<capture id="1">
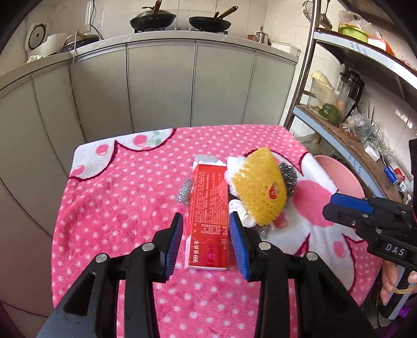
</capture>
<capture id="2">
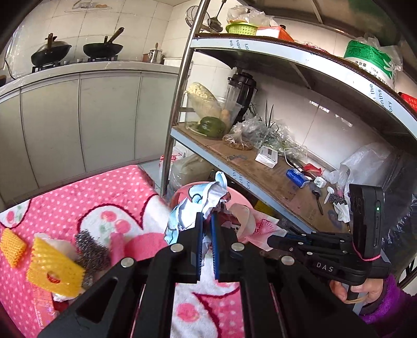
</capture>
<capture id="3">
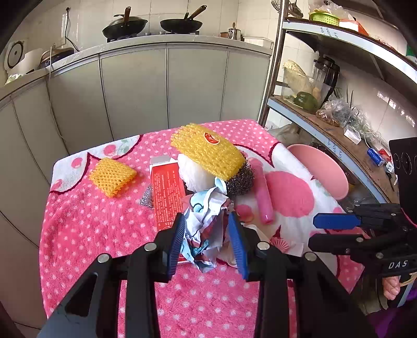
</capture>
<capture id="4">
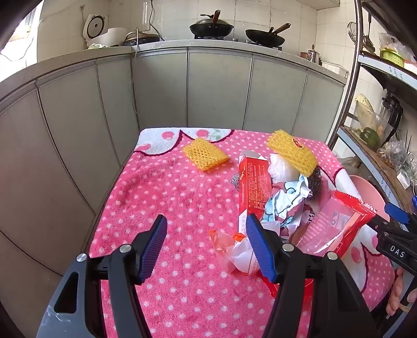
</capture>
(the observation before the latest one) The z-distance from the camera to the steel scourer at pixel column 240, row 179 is twenty-one centimetres.
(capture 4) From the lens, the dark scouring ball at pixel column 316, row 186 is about twenty-two centimetres away.
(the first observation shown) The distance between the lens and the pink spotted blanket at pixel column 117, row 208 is twenty centimetres.
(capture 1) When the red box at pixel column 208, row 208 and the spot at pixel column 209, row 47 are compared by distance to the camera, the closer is the red box at pixel column 208, row 208.
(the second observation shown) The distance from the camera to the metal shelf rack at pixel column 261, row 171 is forty-seven centimetres.
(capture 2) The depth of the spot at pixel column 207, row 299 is nineteen centimetres.
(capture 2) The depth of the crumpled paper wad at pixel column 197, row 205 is thirteen centimetres.
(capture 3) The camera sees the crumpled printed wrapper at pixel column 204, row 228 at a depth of thirteen centimetres.
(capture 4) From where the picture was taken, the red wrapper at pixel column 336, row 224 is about twelve centimetres away.
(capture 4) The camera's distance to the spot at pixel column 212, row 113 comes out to one hundred three centimetres.
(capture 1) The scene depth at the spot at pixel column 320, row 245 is eighteen centimetres.
